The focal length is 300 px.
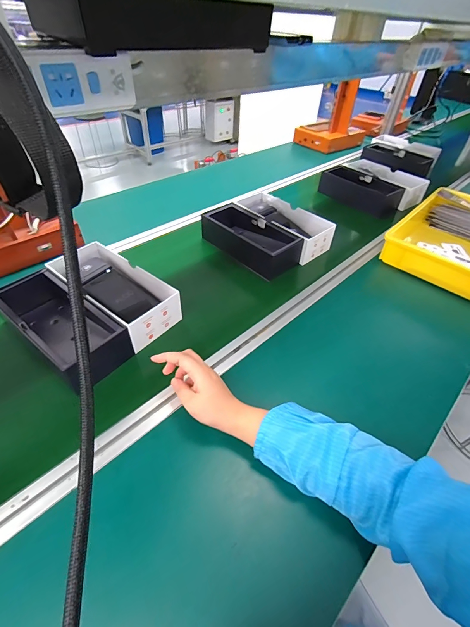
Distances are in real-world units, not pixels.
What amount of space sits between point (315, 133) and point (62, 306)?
4.257ft

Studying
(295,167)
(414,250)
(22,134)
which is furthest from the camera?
(295,167)

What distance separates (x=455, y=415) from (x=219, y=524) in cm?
121.6

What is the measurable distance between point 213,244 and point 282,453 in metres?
0.574

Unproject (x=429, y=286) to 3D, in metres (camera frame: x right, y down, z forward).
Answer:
(0.452, -0.063, 0.710)

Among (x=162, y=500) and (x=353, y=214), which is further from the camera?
(x=353, y=214)

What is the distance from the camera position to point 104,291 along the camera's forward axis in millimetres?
595

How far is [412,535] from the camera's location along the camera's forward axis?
284mm

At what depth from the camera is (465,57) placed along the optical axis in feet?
6.082

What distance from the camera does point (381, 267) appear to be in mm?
752

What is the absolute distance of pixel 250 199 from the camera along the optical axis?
0.913m

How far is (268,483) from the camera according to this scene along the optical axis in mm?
405

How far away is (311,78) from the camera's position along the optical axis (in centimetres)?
130.9

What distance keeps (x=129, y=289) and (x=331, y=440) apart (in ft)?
1.550

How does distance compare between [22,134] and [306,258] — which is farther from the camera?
[306,258]

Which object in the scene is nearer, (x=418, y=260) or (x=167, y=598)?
(x=167, y=598)

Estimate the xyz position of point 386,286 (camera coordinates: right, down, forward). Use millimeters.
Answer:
(353, -63, 708)

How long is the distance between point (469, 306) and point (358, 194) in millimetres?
506

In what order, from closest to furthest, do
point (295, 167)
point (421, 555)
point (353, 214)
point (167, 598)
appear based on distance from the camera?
point (421, 555)
point (167, 598)
point (353, 214)
point (295, 167)

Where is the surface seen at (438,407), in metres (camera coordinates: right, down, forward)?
(0.342, 0.157, 0.515)

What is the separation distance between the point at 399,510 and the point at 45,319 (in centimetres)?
61.2

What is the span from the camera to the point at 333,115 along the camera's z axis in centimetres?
135.2

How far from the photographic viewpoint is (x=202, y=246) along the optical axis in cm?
83.6
